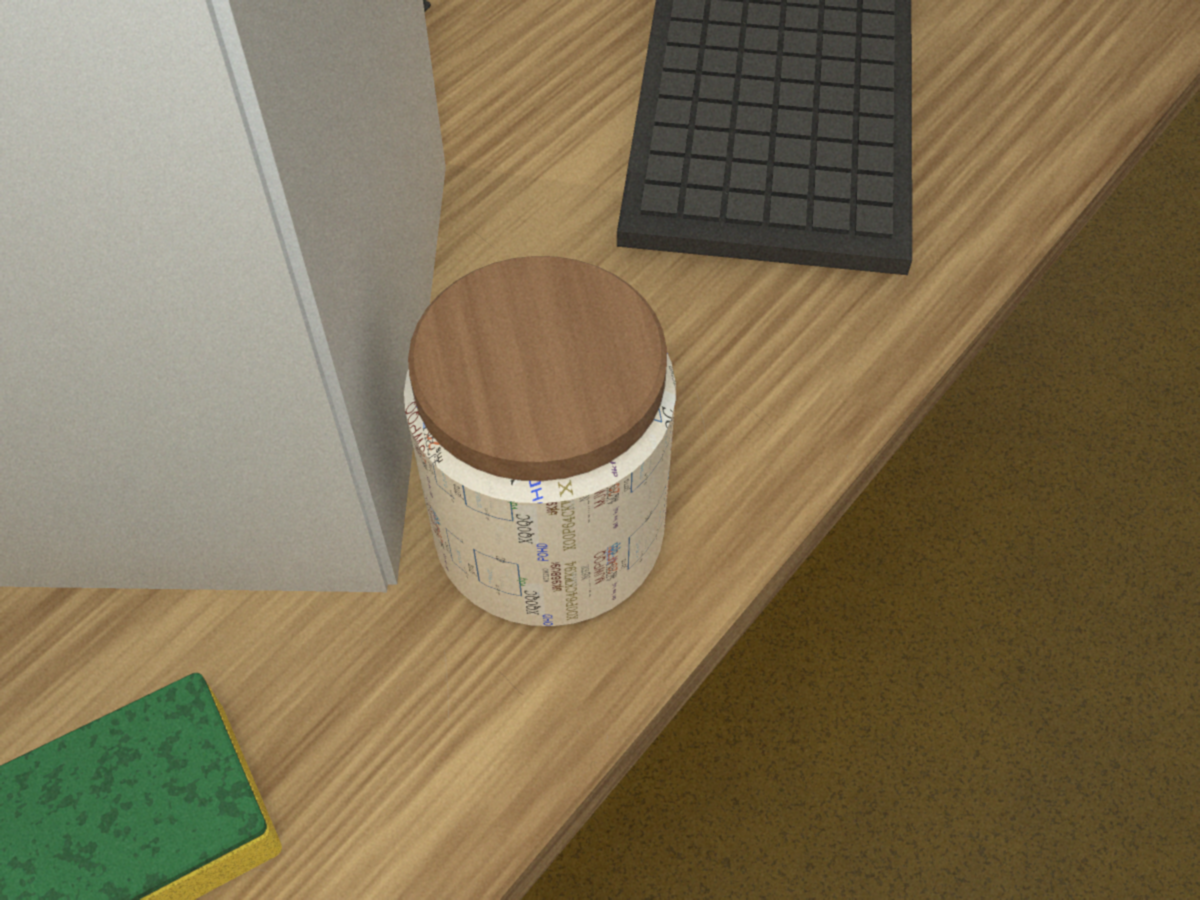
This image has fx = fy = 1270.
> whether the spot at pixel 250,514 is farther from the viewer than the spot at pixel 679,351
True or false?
false
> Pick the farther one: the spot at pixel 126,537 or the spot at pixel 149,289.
spot at pixel 126,537
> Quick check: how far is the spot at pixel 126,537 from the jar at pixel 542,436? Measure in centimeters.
16.7
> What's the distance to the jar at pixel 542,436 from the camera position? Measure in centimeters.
38.2
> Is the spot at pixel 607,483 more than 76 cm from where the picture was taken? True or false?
false
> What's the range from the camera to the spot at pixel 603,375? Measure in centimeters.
39.5
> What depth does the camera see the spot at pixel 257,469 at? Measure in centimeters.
40.9
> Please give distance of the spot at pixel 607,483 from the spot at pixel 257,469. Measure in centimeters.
11.3
